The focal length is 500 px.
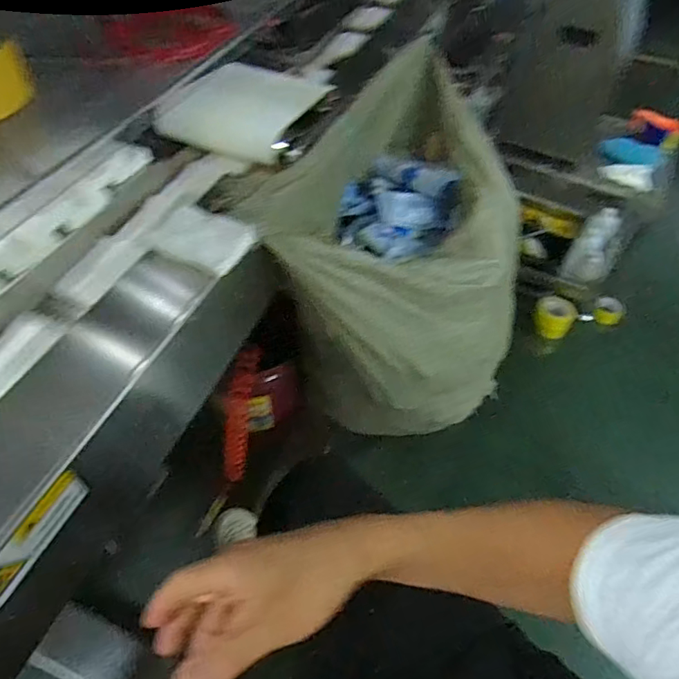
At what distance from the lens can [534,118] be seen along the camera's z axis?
157.3 centimetres

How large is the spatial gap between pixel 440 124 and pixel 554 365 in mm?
1258

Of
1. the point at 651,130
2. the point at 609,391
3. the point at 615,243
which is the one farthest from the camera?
the point at 609,391

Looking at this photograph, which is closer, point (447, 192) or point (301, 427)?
point (447, 192)

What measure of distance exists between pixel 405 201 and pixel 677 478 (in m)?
1.42

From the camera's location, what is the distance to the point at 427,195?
97.3cm

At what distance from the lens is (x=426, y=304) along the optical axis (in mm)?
845

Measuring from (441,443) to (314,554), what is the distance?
3.174 ft

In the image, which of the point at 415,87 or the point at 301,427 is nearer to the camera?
the point at 415,87

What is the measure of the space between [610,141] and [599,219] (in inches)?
15.57

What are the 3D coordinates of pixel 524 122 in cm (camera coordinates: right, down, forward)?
(59.5, -70.0, 160.8)

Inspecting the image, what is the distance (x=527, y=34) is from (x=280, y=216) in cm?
126.3

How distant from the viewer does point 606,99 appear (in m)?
1.44

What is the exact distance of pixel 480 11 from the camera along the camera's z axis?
1566 millimetres

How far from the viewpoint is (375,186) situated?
100.6cm

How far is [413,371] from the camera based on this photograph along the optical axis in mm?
918

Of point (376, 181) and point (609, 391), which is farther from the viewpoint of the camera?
point (609, 391)

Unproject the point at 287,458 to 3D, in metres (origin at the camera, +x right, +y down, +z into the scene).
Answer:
(-0.140, 0.318, 1.341)

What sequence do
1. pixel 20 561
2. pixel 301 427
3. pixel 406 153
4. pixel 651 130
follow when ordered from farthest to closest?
1. pixel 651 130
2. pixel 301 427
3. pixel 406 153
4. pixel 20 561

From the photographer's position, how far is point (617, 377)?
186.3cm

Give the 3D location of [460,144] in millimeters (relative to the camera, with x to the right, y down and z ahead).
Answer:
(252, -406, 1042)

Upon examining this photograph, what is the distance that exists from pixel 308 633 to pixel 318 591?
0.03m

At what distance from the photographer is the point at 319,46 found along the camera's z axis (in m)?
1.12
